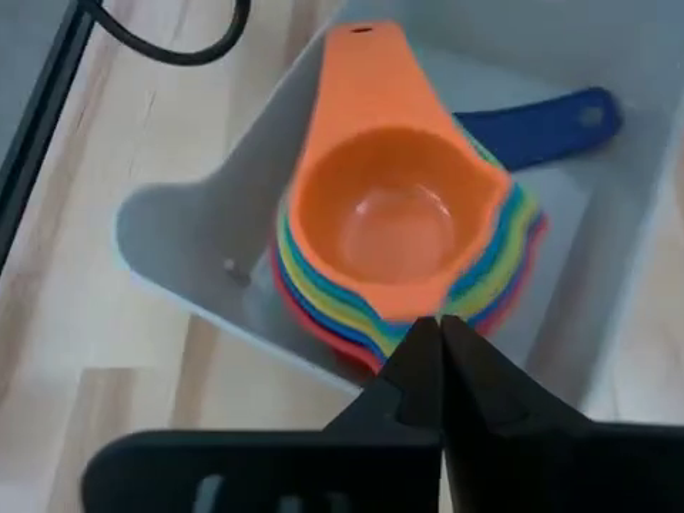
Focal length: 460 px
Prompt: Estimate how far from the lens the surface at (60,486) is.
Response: Looks like 190 millimetres.

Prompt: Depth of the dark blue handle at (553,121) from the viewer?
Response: 214 millimetres or so.

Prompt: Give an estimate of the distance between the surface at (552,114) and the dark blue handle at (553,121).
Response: I get 4 millimetres.

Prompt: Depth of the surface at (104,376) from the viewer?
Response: Approximately 207 millimetres.

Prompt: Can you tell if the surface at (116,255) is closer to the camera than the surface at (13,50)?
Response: Yes.

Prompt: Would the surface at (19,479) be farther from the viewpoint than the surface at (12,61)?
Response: No.

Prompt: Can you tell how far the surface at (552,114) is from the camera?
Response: Roughly 216 millimetres from the viewpoint.

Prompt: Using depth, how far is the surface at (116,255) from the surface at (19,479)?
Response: Approximately 97 millimetres.

